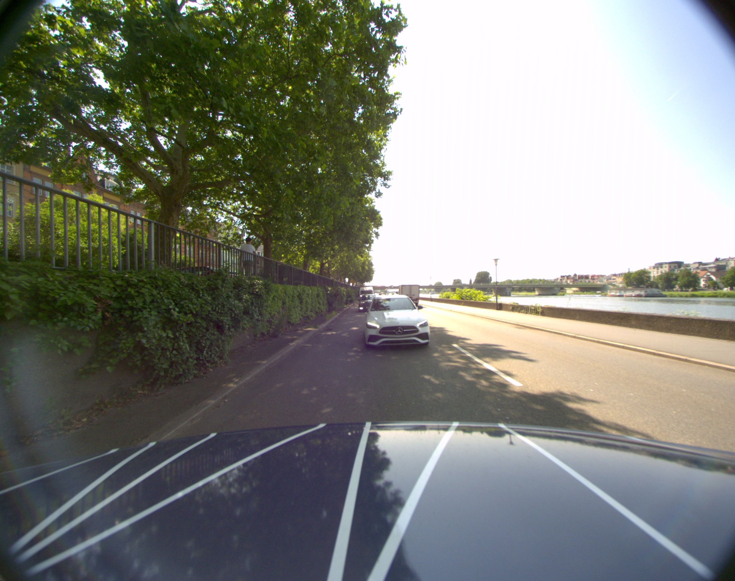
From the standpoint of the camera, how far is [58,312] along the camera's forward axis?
2.55 meters

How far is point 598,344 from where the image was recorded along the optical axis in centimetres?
783

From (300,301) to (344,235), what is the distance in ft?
24.8

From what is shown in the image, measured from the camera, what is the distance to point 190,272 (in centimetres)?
527

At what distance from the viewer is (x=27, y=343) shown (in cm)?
245

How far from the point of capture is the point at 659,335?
8.74 meters

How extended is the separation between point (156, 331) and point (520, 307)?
1845 cm

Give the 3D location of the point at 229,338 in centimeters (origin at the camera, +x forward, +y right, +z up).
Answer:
(532, -287, -93)

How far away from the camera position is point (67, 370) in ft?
9.49

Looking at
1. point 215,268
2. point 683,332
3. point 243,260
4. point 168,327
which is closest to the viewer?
point 168,327

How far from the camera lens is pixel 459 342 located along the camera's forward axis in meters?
8.41

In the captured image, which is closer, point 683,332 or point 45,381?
point 45,381

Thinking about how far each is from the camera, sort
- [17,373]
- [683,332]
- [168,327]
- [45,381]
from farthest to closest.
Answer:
[683,332]
[168,327]
[45,381]
[17,373]

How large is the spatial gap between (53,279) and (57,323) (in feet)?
2.95

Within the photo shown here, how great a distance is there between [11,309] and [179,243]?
9.31 feet

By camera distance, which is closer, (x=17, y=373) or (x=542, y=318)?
(x=17, y=373)

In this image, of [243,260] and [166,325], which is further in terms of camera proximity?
[243,260]

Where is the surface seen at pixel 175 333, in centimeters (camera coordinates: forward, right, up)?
(397, -298, -61)

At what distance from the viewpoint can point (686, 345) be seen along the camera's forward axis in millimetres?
7264

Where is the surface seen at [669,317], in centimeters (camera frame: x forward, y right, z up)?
(920, 1069, -86)

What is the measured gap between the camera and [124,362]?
3316mm

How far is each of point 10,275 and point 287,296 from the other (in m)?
7.75

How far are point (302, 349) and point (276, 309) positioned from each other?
209 cm
